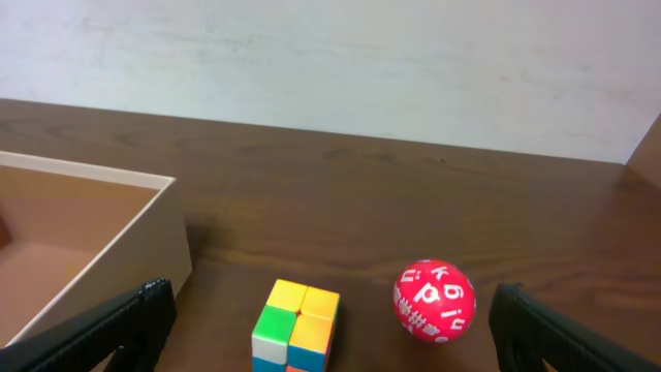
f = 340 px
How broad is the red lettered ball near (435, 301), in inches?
2.3 in
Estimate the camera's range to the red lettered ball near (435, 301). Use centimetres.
24.1 cm
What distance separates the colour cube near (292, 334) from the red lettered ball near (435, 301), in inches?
4.1 in
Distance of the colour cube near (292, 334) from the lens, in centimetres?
21.3 cm
